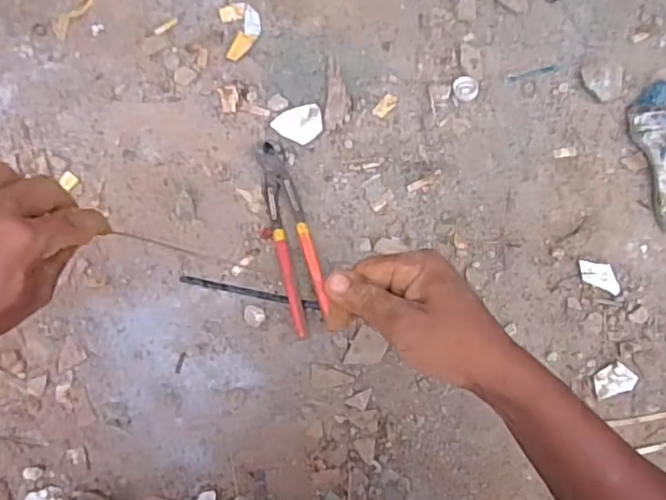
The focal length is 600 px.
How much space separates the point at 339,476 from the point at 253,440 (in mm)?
101

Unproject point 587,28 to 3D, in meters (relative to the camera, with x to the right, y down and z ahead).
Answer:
(0.315, -0.266, 0.748)

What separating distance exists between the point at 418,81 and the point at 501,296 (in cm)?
27.2

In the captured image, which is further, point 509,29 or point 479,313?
point 509,29

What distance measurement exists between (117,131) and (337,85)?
0.247m

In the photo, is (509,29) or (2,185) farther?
(509,29)

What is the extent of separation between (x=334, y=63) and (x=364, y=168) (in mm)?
120

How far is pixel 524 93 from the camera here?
0.730 metres

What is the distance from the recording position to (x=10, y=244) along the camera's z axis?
0.392 metres

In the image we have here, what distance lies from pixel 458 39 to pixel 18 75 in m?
0.494

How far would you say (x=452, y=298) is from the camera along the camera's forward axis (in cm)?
37.7

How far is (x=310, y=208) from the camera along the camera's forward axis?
701mm

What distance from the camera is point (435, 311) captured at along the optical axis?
37.6 cm

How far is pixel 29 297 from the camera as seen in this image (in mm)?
410

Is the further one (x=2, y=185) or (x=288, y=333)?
(x=288, y=333)

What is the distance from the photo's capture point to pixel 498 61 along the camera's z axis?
0.738 metres

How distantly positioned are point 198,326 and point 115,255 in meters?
0.117

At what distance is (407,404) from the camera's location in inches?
25.64

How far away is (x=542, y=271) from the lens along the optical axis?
685 millimetres

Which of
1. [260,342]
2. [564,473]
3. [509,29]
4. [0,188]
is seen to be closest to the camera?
[564,473]

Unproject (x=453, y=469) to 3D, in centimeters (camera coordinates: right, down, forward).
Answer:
(13.5, 24.5, 63.3)

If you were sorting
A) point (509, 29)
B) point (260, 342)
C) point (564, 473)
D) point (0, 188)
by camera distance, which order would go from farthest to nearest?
point (509, 29)
point (260, 342)
point (0, 188)
point (564, 473)

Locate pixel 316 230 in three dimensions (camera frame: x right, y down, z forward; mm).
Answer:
(-16, -19, 696)
